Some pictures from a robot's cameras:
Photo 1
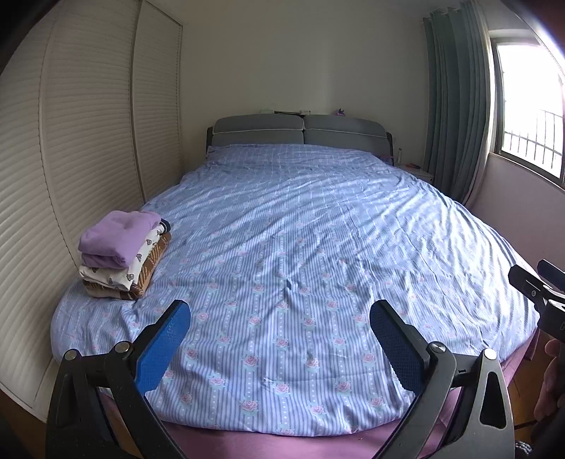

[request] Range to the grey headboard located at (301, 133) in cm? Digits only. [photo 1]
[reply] 190.9
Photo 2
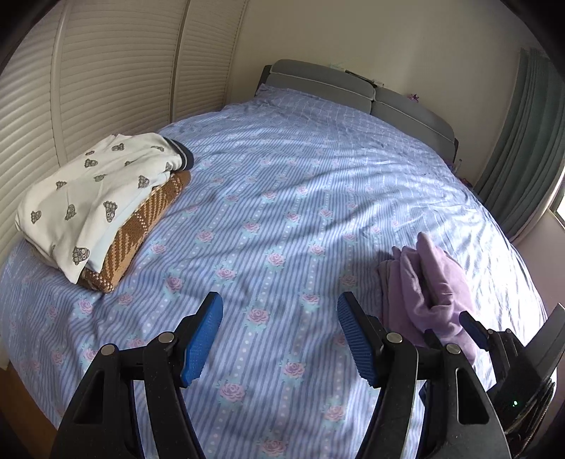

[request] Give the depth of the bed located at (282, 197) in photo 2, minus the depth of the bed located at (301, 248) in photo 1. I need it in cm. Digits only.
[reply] -20.5
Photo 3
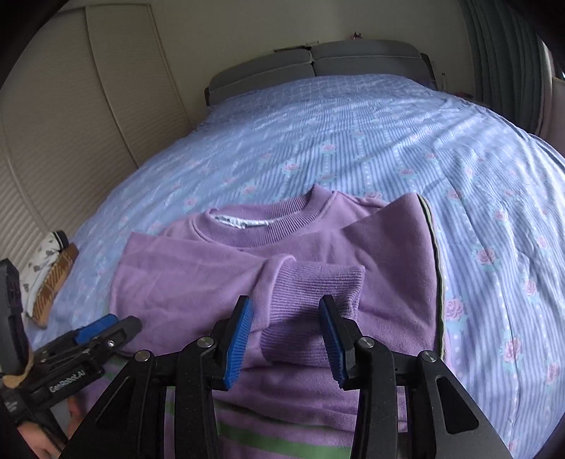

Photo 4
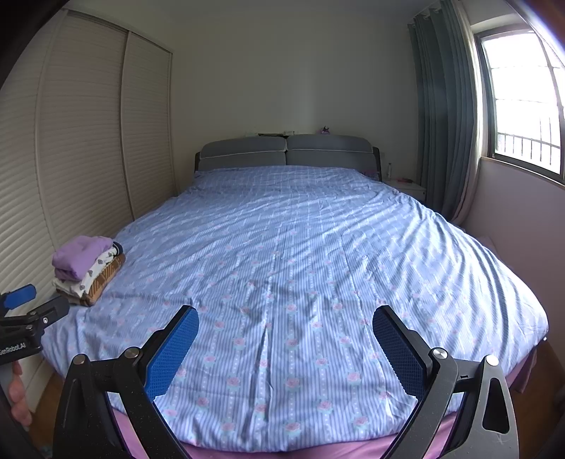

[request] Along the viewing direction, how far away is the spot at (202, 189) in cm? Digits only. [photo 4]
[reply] 160.1
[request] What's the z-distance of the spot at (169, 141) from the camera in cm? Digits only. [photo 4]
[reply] 214.4
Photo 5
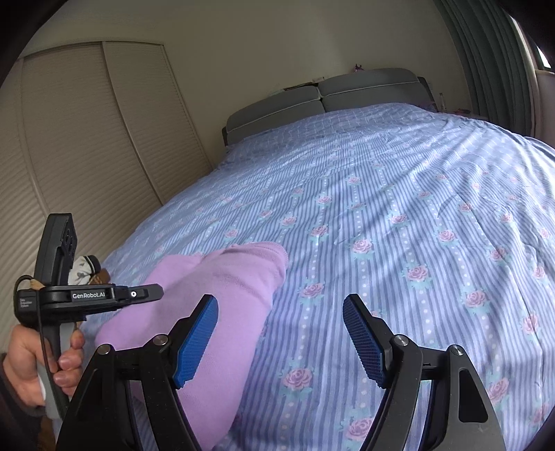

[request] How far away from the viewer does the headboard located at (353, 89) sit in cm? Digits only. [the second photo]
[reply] 140.5
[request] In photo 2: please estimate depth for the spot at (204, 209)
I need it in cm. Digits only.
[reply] 32.1
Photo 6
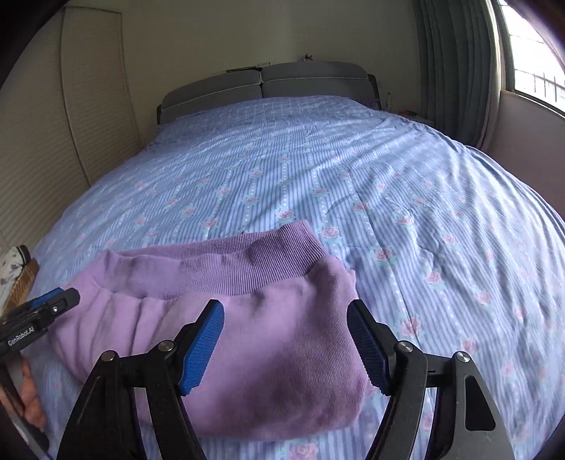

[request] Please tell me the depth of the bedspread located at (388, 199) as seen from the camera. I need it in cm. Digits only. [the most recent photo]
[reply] 29.4
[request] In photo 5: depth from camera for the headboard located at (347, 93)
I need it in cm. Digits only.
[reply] 134.4
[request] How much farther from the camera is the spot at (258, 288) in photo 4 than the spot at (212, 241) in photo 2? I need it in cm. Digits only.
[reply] 24.6
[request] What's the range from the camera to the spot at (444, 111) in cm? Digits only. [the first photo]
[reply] 147.4
